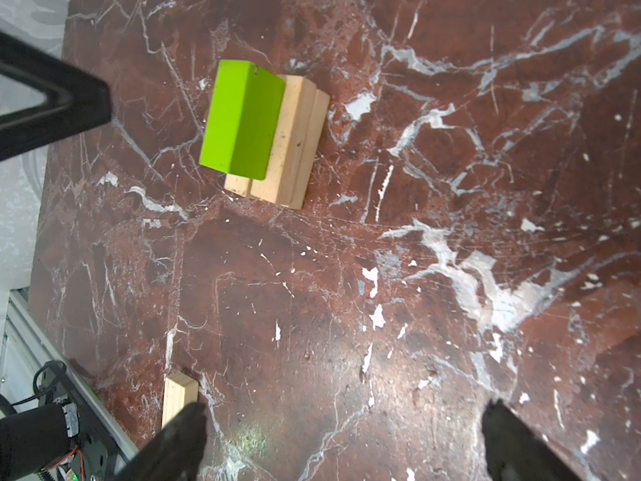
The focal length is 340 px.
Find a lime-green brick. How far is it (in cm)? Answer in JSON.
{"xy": [247, 99], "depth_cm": 19.4}
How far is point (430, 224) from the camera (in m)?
0.190
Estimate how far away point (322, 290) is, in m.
0.228
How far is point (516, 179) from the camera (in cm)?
16.7
